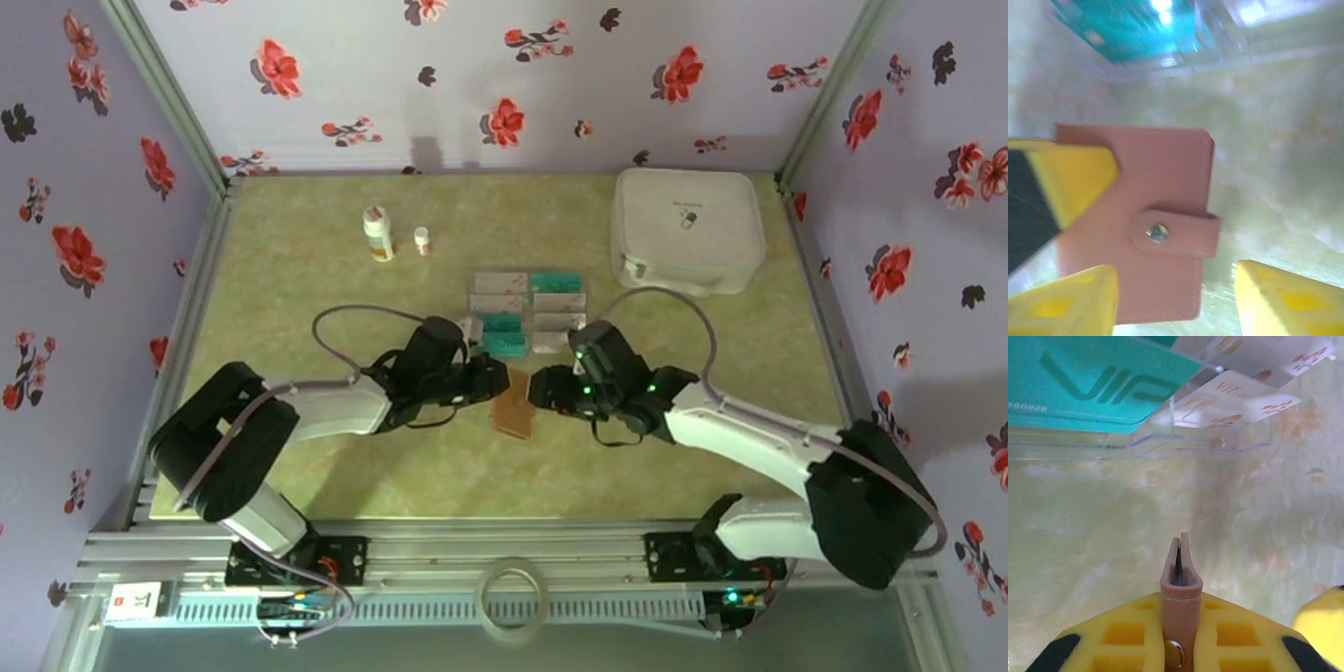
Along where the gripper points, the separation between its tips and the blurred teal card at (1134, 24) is 4.3 inches.
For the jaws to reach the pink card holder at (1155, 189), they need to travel 0.4 inches to the left, 0.2 inches up and 1.9 inches forward.
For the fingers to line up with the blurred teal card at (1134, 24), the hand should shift 0.9 inches to the left.
